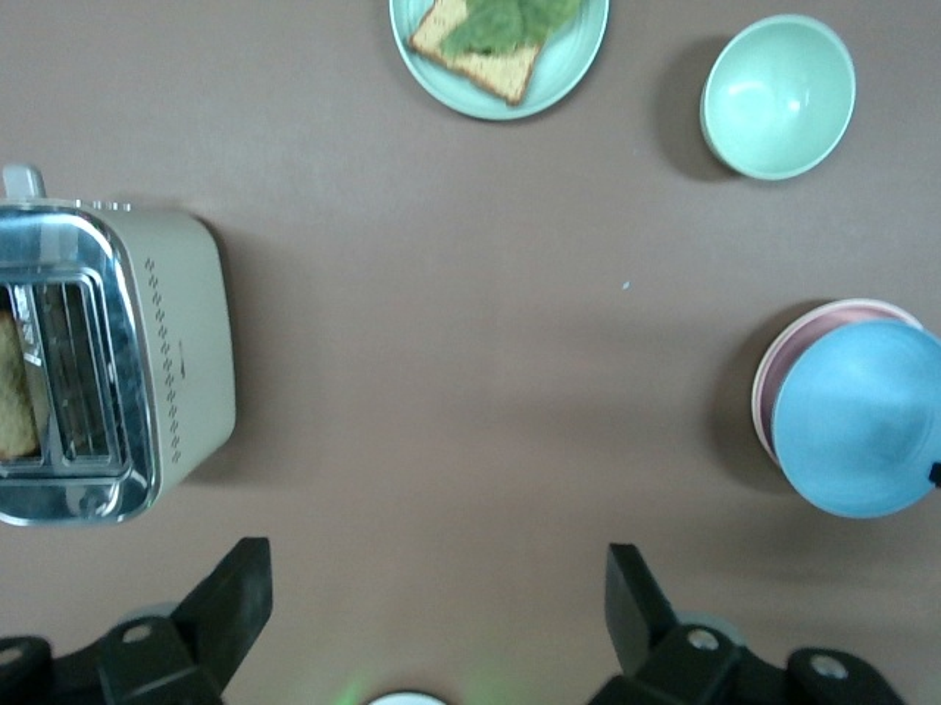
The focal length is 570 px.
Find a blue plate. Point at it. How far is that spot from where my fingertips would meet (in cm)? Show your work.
Where the fingertips would meet: pixel (439, 574), depth: about 16.4 cm
Blue plate: pixel (857, 410), depth: about 57.4 cm
Ahead = object depth - fingertip depth = 57.4 - 16.4 = 41.0 cm
Right of the fingertips: about 39.9 cm
Down from the fingertips: about -1.0 cm
Total distance = sqrt(ahead^2 + right^2 + down^2) = sqrt(41.0^2 + 39.9^2 + (-1.0)^2) = 57.2 cm
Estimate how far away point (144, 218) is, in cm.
46.9
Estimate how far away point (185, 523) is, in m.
0.638
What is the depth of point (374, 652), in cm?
67.6
